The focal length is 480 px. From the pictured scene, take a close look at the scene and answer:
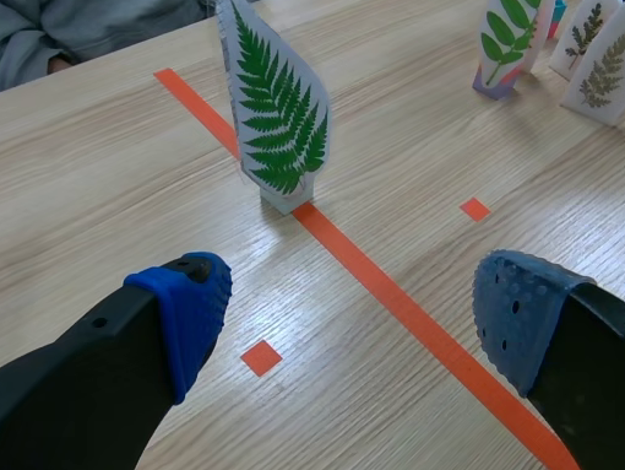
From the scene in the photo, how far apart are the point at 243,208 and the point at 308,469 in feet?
0.687

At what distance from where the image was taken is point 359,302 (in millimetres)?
348

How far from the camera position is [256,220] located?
0.393 metres

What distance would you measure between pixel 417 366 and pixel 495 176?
206 mm

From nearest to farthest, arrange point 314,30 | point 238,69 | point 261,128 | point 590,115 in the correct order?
point 238,69 < point 261,128 < point 590,115 < point 314,30

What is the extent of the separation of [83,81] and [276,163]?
0.276 m

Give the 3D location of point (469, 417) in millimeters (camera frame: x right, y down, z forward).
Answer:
(99, 116, 298)

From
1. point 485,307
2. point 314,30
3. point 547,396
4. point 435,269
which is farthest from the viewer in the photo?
point 314,30

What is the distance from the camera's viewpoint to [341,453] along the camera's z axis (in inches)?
11.12

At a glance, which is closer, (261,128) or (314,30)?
(261,128)

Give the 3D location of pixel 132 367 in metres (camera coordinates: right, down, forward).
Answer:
(-0.034, 0.025, 0.090)

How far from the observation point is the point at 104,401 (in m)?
0.083

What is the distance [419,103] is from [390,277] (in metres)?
0.220

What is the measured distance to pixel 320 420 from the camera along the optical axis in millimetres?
295

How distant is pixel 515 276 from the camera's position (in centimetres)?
11.2

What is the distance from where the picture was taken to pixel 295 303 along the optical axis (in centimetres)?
34.5

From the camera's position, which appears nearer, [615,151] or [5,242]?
[5,242]

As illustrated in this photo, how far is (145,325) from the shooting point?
9.4 centimetres

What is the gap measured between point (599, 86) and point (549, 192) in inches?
5.27

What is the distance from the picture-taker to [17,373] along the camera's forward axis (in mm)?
71

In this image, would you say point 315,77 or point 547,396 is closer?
point 547,396

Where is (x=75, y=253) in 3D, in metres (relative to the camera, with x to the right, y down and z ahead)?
(-0.182, 0.014, 0.367)

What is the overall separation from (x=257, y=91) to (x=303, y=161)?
2.67 inches
